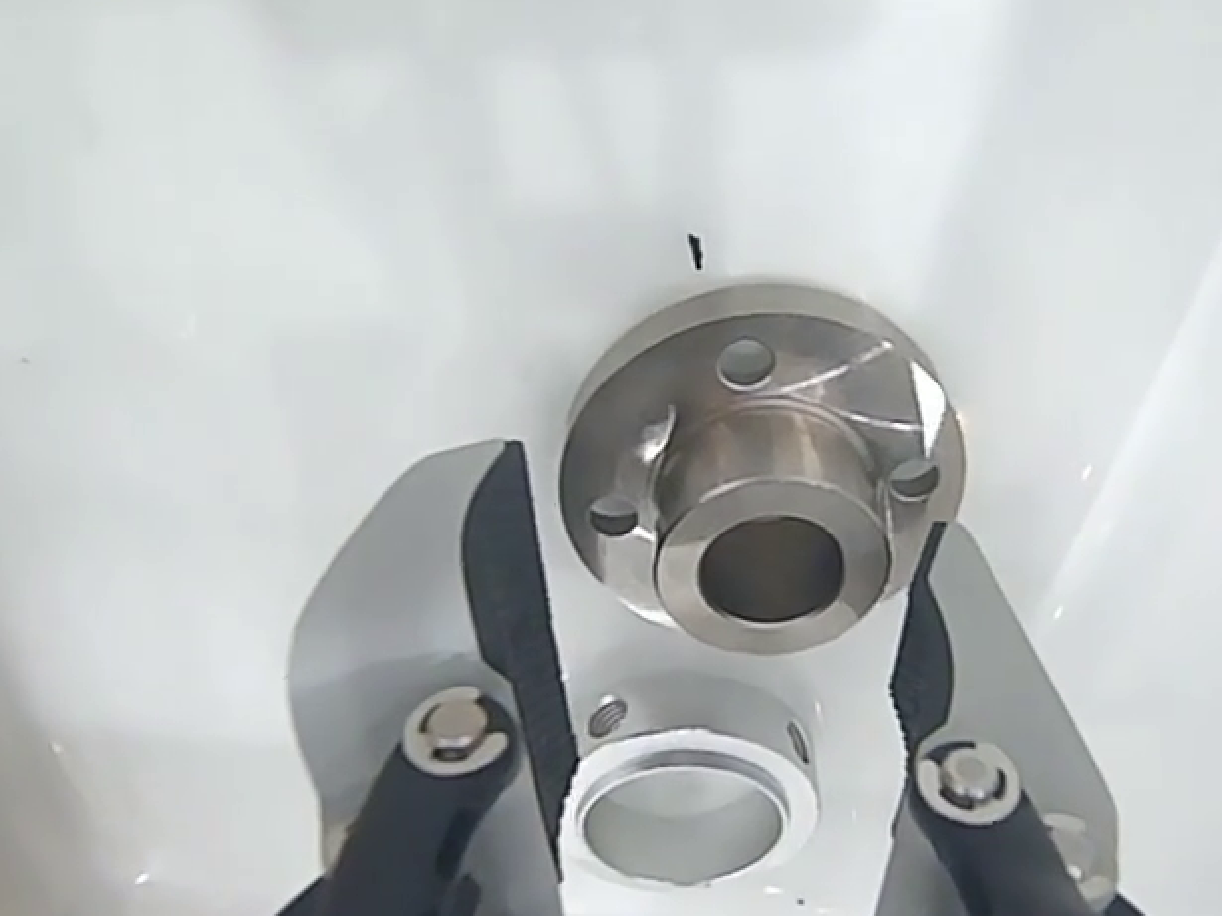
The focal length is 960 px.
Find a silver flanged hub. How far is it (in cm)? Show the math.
Location: (763, 477)
Edge pixels: (651, 616), (866, 306)
Apparent size = √((866 − 651)² + (616 − 306)²) = 377 px
True size ≈ 4.9 cm
Distance = focal length × true size / apparent size = 960 × 4.9 / 377 = 12.5 cm
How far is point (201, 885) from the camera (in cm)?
20.3
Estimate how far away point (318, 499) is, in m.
0.142
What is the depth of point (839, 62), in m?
0.107
